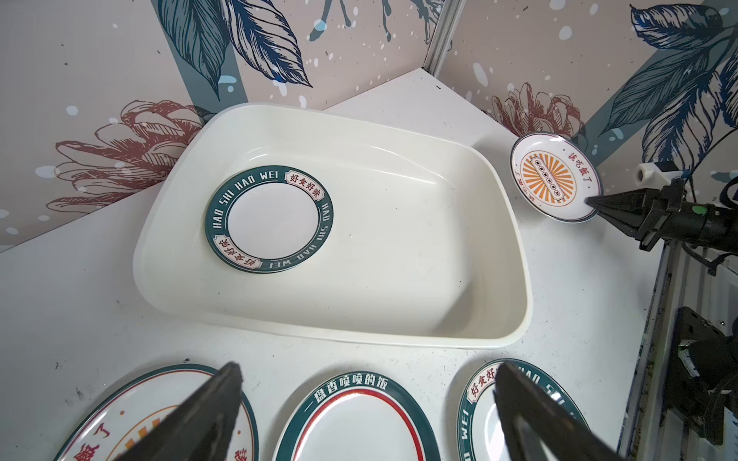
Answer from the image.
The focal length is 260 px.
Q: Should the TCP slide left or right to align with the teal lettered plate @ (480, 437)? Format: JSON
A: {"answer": "right"}
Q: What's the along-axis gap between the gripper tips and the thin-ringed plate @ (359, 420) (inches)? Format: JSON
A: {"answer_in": 4.4}
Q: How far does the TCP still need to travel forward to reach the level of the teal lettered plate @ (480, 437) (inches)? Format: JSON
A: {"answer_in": 4.3}
